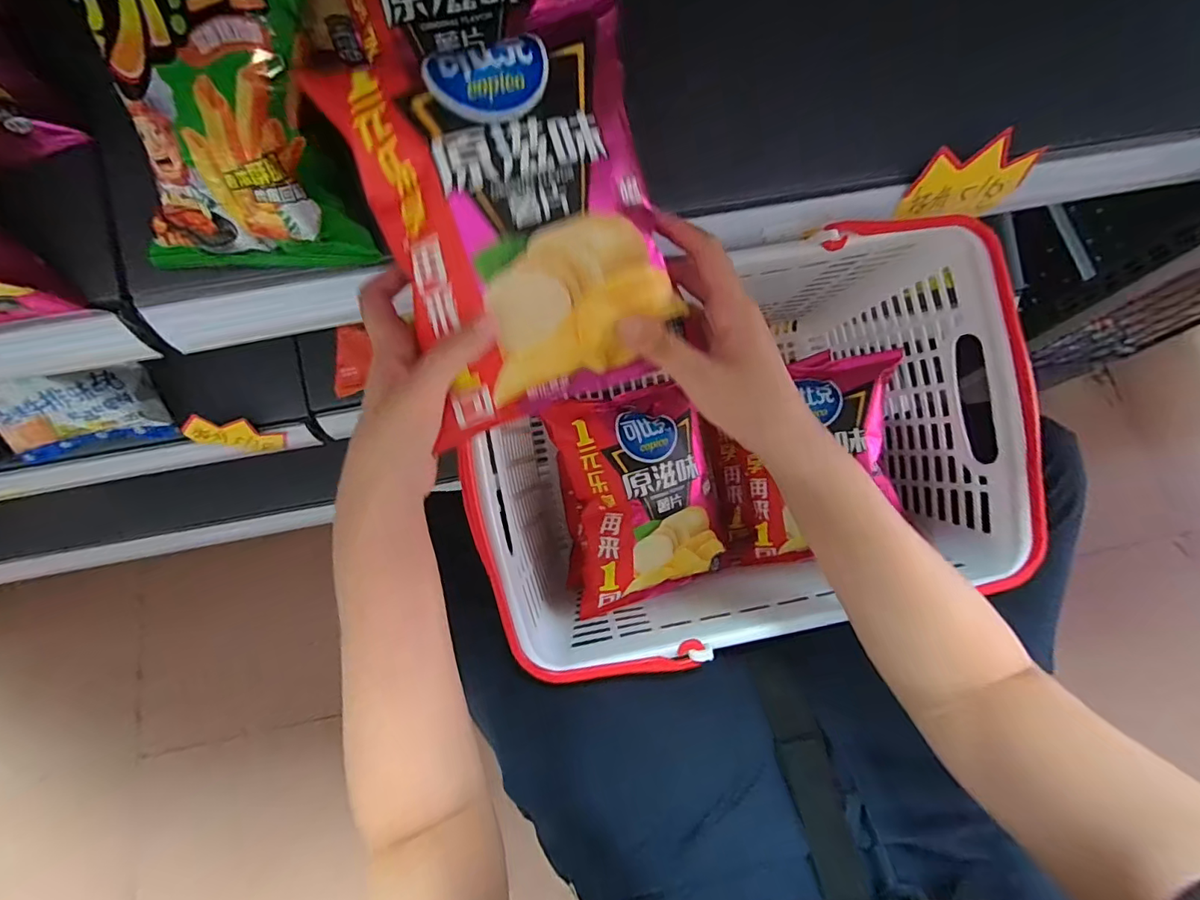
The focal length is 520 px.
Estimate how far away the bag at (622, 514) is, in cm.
48.1
